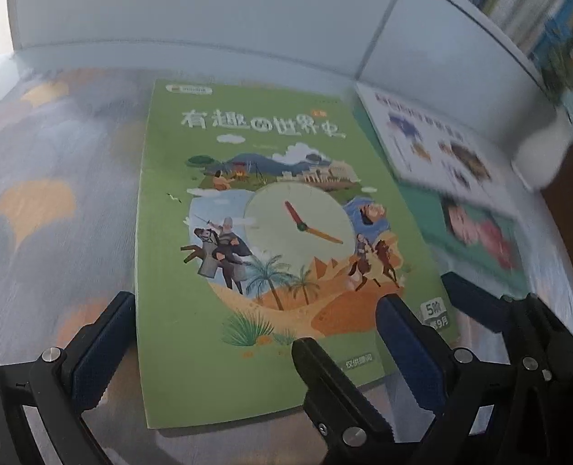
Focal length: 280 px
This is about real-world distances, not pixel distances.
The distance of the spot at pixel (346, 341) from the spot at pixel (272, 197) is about 0.083 m.
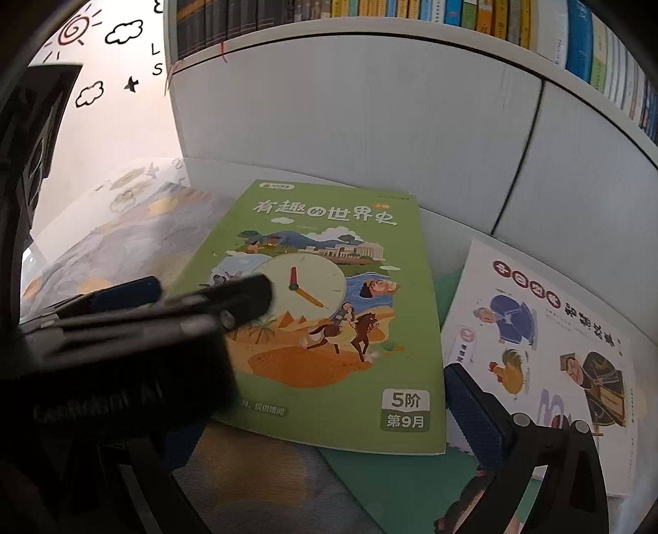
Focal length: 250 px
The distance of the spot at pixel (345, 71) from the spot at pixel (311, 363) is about 0.237 m.
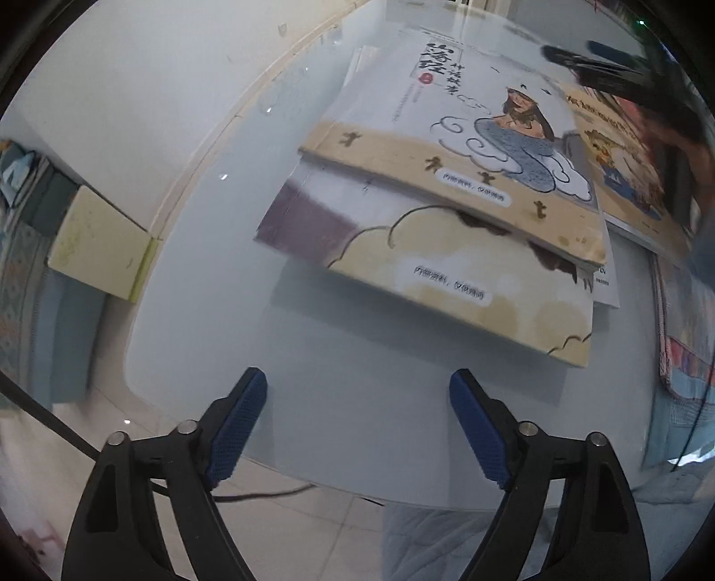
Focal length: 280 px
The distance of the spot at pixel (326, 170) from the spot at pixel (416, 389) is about 0.105 m.
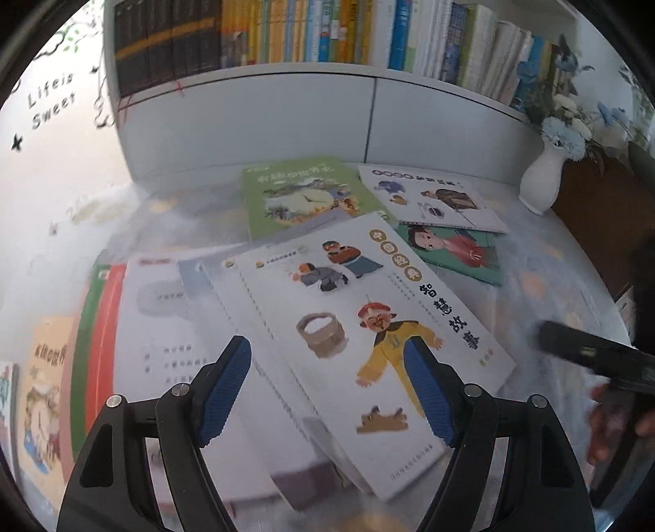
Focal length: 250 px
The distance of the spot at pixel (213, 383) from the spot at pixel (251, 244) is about 0.169 m.
